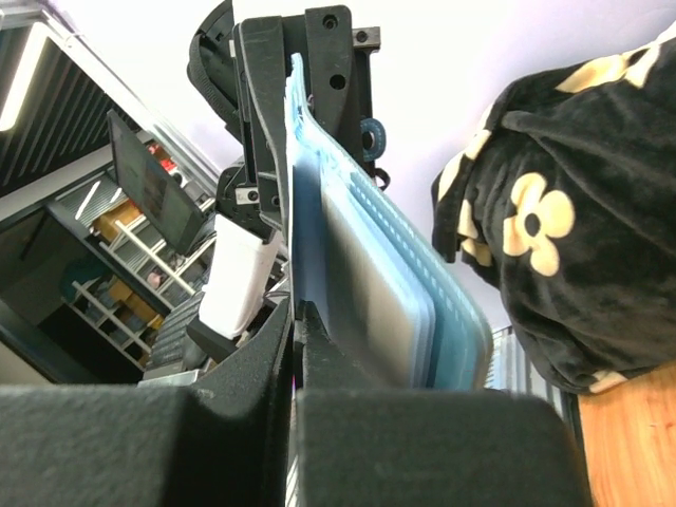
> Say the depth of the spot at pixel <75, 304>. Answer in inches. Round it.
The spot at pixel <75, 304> sits about 172 in away.
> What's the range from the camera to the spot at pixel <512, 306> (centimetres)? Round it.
56 cm from the camera.
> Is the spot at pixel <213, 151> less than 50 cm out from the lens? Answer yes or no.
no
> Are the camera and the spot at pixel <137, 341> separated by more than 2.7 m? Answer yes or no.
yes
